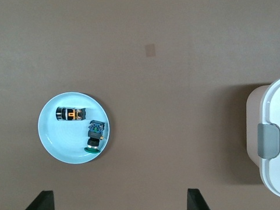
| left-right and up-down from the gripper axis to the orange switch at column 71, row 113 (cm) | left 15, up 2 |
| forward reach from the gripper tips to the orange switch at column 71, row 113 (cm) | 39 |
